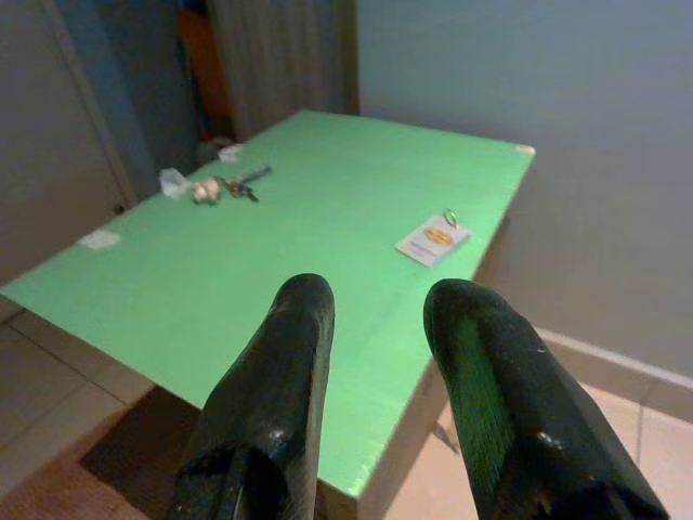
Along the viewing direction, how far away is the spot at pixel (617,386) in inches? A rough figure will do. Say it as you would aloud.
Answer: Thirty-five inches
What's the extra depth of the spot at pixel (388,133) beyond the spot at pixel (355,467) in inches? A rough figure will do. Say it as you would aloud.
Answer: Eighteen inches
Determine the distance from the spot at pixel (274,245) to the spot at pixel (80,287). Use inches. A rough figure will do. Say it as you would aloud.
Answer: Eight inches
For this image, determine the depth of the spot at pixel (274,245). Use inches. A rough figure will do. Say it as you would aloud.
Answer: Twenty inches
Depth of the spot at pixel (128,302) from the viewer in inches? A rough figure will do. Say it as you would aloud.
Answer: Eighteen inches
